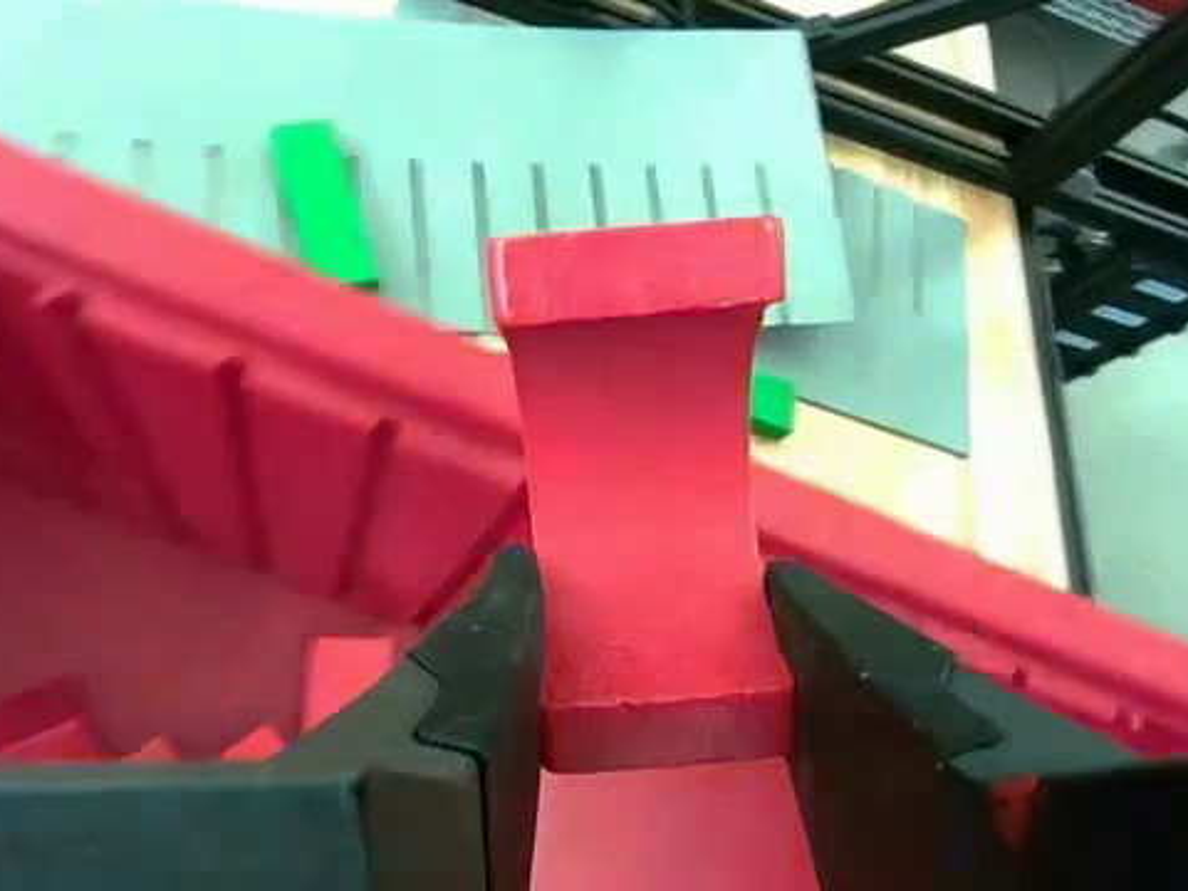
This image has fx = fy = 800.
- I'd like the real length of the small red block near x=629, y=271, please.
- 3 centimeters.
- Not the pixel distance, the real one: how far is the small green block near x=770, y=387 from the shorter red block near x=347, y=659?
- 25 centimeters.
- camera to the small red block near x=629, y=271 distance pls
- 8 centimeters.
